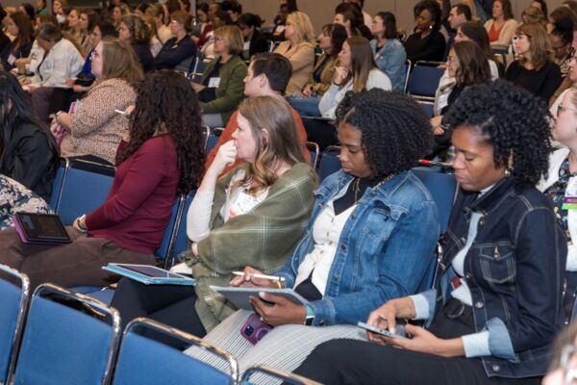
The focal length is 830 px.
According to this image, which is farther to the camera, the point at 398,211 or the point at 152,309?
the point at 152,309

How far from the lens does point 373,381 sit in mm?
2229

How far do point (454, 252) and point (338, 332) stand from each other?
436 millimetres

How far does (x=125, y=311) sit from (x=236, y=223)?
52 centimetres

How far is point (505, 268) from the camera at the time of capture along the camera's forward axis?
2311 millimetres

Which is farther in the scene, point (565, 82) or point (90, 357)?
point (565, 82)

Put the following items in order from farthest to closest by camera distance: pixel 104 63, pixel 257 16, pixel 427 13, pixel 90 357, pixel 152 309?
pixel 257 16
pixel 427 13
pixel 104 63
pixel 152 309
pixel 90 357

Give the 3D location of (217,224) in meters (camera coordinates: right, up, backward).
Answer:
(-0.28, -0.13, -3.35)

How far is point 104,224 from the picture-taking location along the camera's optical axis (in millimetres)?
3678

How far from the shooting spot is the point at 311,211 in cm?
309

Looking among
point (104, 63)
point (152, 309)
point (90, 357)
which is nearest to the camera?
point (90, 357)

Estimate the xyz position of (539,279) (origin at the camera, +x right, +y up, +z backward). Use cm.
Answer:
(67, -23, -222)

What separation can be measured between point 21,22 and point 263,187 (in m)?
8.09

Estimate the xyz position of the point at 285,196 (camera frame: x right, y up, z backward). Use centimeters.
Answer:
(-1, -2, -304)

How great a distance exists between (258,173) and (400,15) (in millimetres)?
11115

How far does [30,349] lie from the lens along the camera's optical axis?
2504 millimetres

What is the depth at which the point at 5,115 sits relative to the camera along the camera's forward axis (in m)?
4.13

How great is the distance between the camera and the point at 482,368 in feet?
7.48

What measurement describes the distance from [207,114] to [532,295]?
4.78 m

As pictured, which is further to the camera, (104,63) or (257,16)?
(257,16)

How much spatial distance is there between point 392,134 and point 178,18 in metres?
7.55

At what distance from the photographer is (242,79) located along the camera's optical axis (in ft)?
22.5

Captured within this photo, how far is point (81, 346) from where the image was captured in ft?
7.75
